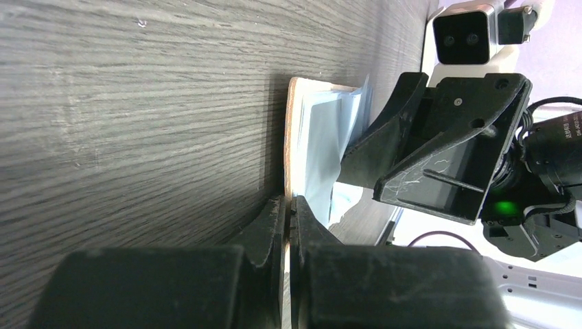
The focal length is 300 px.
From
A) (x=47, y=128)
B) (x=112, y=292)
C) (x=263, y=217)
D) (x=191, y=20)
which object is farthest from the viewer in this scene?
(x=263, y=217)

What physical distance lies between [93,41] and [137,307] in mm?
60

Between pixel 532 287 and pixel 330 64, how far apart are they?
0.41 metres

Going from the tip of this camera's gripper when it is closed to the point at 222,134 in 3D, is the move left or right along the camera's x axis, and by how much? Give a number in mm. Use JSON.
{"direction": "left", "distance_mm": 22}

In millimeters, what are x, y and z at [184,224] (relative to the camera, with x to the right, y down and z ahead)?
(-36, 19, 99)

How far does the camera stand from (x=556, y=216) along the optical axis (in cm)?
27.5

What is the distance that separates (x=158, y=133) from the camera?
0.08 metres

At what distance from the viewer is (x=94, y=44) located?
0.211 ft

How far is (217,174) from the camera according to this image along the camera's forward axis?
0.358ft

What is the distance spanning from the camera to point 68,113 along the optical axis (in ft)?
0.20

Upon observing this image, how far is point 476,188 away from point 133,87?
19.9 centimetres

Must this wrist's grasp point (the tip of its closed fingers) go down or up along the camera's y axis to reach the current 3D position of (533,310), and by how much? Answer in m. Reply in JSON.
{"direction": "down", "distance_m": 0.169}

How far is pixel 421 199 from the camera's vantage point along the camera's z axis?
7.25 inches

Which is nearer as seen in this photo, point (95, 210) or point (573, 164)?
point (95, 210)

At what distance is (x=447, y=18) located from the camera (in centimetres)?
22.2

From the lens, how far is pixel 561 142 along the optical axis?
0.23m

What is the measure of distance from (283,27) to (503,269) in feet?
1.50

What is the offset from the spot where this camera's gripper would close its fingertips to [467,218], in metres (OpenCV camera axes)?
(0.118, 0.017, 0.043)

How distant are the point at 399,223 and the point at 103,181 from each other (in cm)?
67.2

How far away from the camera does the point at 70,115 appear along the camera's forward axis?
0.206ft

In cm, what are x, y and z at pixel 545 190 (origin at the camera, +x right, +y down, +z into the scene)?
(23.1, 2.1, 26.6)

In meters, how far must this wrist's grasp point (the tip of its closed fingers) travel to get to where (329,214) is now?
0.06

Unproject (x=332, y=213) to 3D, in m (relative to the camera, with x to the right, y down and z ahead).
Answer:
(0.029, 0.033, 0.207)

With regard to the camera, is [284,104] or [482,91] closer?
[284,104]

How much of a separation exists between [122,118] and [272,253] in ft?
0.17

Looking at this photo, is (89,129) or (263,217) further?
(263,217)

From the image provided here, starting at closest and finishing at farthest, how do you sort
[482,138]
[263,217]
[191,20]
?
[191,20]
[263,217]
[482,138]
